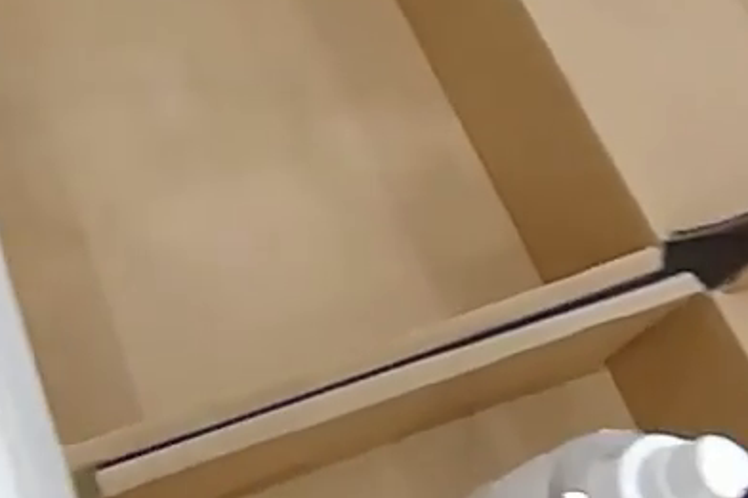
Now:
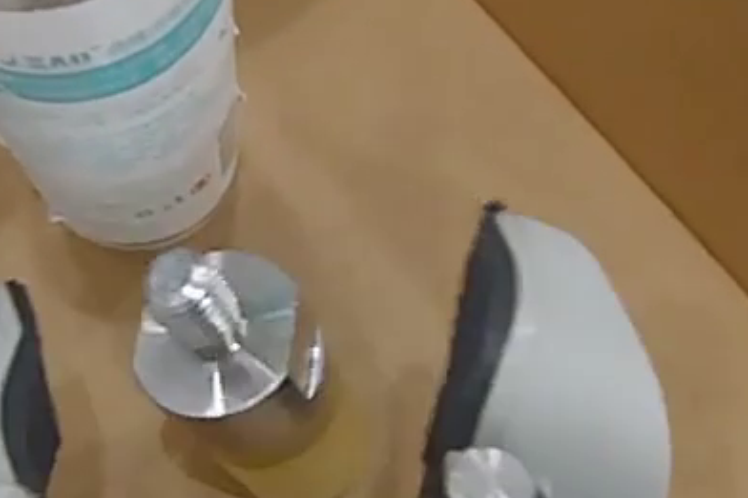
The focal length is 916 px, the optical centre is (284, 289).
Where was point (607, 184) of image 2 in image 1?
out of view
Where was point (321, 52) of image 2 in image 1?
out of view
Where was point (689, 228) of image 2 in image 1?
out of view
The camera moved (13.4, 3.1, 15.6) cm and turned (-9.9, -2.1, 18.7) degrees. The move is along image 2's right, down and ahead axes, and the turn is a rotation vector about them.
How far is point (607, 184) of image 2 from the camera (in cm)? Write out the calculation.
Same point in image 1: out of view, so can't triangulate
Depth by eye: about 18.1 cm
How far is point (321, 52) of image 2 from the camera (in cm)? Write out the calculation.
Same point in image 1: out of view, so can't triangulate
Depth by eye: about 18.8 cm
